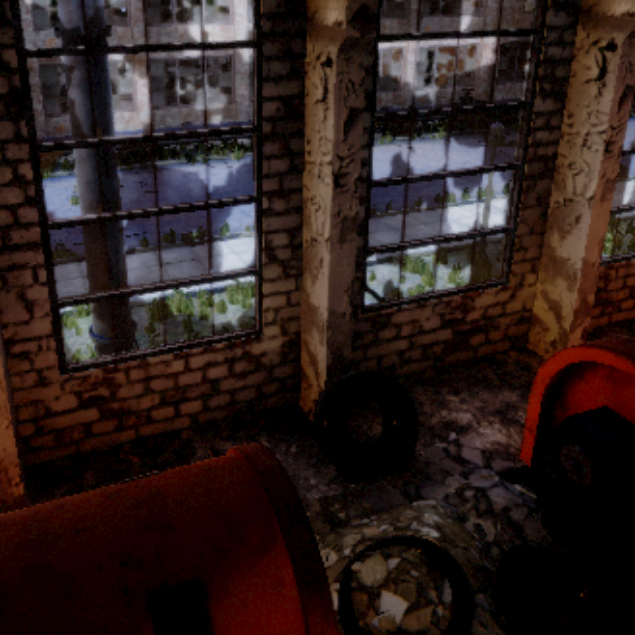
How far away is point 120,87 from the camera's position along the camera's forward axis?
3357 cm

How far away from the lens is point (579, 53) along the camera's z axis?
9.34m

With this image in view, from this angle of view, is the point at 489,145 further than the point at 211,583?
Yes

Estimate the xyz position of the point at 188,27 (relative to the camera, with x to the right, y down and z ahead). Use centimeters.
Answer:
(-552, -1236, 2441)

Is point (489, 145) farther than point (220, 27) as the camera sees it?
Yes

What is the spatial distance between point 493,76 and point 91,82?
2966 cm

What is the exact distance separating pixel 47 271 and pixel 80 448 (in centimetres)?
271

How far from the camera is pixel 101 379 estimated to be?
831cm

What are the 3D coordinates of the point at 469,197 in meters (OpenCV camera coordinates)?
(4.92, -4.03, 20.69)

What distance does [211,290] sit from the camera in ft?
46.4

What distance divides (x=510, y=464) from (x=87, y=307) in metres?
8.67

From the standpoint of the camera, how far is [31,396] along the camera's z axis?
797 cm

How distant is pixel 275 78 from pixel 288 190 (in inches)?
60.3

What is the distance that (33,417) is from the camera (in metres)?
8.12

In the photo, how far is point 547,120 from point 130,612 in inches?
346

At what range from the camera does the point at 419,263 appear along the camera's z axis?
15.5 metres

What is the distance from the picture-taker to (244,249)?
16621mm

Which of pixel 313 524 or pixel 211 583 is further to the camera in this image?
pixel 313 524

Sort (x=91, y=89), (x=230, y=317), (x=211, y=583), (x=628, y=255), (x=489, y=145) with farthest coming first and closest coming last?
(x=489, y=145) → (x=230, y=317) → (x=628, y=255) → (x=91, y=89) → (x=211, y=583)

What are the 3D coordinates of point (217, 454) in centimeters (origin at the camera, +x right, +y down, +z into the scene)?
(-144, 185, 886)

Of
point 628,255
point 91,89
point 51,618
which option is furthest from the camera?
point 628,255

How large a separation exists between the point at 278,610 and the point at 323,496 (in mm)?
3481

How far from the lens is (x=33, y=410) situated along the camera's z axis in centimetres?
807
